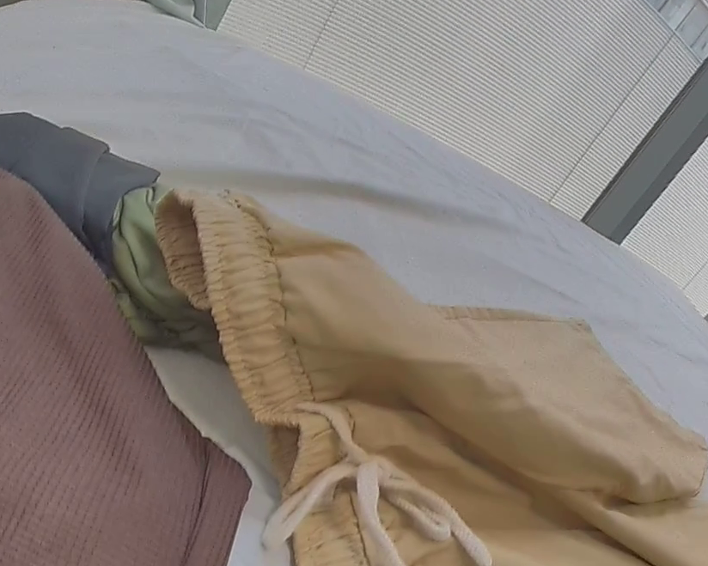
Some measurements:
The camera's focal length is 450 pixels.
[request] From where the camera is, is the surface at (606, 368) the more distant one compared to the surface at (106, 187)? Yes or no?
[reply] yes
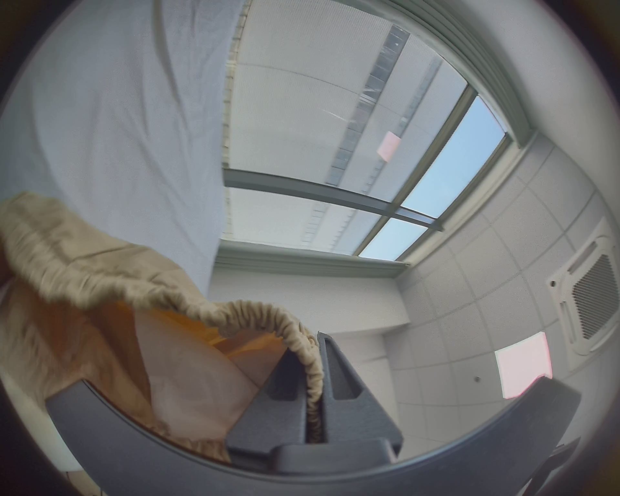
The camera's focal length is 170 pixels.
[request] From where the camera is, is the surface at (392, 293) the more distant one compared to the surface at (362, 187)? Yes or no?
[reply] yes
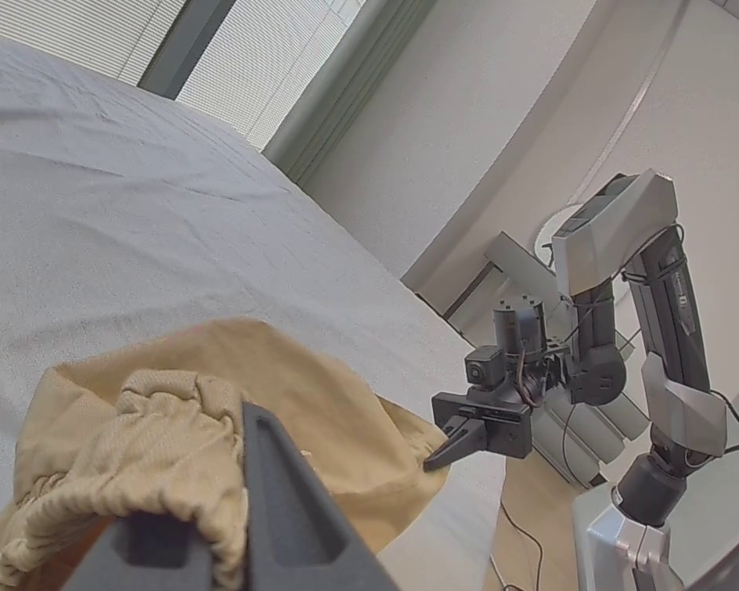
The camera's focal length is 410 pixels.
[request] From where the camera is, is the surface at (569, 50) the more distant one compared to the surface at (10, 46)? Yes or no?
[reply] yes
